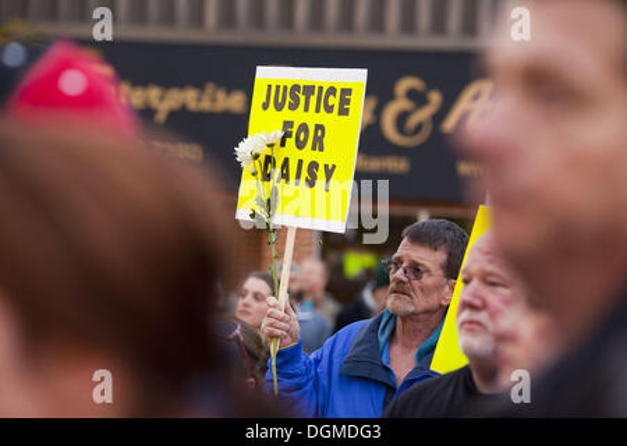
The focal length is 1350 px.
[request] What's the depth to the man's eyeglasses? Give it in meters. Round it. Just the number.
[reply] 3.6
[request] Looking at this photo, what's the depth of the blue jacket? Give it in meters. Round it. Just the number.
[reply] 3.4
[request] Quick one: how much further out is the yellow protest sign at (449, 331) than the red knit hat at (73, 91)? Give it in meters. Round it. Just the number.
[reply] 1.2
